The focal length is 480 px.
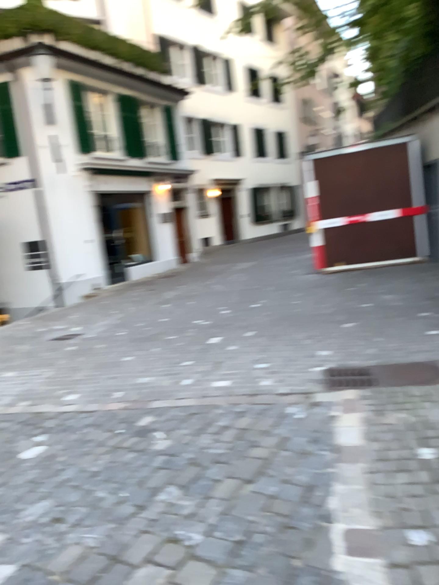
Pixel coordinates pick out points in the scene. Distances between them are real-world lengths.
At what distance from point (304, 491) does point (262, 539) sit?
40 centimetres

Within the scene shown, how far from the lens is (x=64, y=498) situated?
8.61ft

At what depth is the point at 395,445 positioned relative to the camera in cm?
276

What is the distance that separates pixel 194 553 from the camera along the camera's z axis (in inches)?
81.1

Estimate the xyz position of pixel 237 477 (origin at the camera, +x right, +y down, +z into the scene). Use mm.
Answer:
(105, 1038, 2615)

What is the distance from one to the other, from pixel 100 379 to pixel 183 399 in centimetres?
115

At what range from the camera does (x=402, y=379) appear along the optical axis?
12.4 ft

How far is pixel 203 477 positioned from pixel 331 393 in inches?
55.6

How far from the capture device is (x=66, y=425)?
3.69m

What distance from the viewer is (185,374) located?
4547mm

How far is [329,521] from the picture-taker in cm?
217

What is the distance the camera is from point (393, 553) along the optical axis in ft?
6.33

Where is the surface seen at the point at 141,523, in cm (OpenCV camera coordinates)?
(-37, 113, 230)

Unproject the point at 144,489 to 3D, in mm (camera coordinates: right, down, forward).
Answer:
(-402, 1098, 2609)

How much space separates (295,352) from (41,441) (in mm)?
2456

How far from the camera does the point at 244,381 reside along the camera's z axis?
13.7 ft
